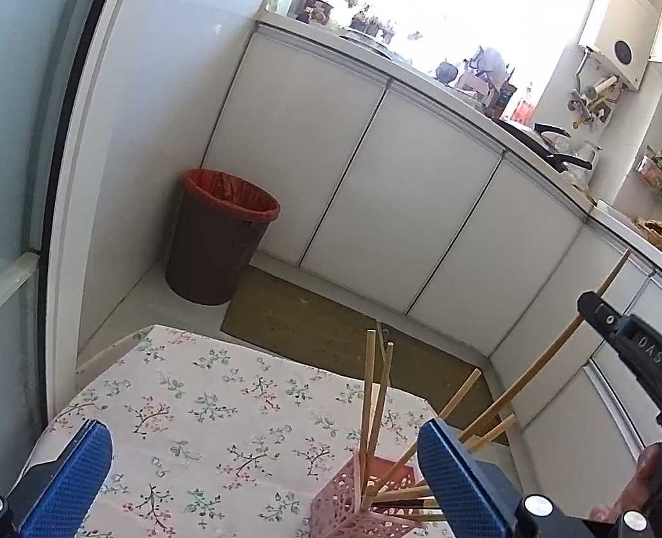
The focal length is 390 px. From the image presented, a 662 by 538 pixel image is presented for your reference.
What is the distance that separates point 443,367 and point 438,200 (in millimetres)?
579

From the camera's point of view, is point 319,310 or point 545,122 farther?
point 545,122

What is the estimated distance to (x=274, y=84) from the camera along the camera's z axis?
1.019m

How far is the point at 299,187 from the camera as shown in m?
1.154

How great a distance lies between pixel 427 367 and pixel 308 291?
1.586 feet

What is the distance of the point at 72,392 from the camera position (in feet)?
1.236

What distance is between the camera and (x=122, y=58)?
0.223 m

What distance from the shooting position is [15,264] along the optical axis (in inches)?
8.45

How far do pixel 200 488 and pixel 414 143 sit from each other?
1.025 m

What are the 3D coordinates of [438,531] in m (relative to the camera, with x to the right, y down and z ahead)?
(0.153, 0.328, 0.415)

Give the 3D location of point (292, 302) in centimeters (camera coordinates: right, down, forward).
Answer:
(-12.1, 10.5, 123.2)

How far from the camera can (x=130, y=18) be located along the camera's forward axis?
0.660 feet

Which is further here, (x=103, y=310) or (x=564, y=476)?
(x=564, y=476)

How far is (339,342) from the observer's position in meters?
1.170

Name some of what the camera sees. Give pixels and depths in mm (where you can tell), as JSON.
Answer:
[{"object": "pink perforated holder", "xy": [355, 505], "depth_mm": 297}, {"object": "chopstick", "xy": [541, 360]}, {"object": "floral tablecloth", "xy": [215, 474], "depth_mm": 355}, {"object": "red liner", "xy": [258, 205]}]

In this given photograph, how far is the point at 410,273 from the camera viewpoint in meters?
1.278

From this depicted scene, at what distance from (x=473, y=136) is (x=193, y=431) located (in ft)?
3.498

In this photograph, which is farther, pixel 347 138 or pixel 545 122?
pixel 545 122
